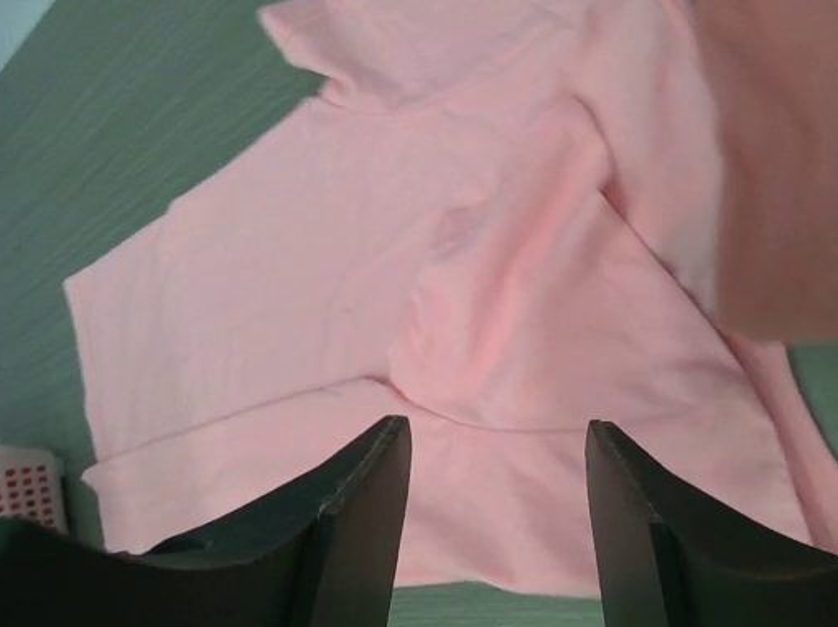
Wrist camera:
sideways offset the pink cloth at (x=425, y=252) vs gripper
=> left: 4.3 centimeters
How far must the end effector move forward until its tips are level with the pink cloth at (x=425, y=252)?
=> roughly 19.3 centimeters
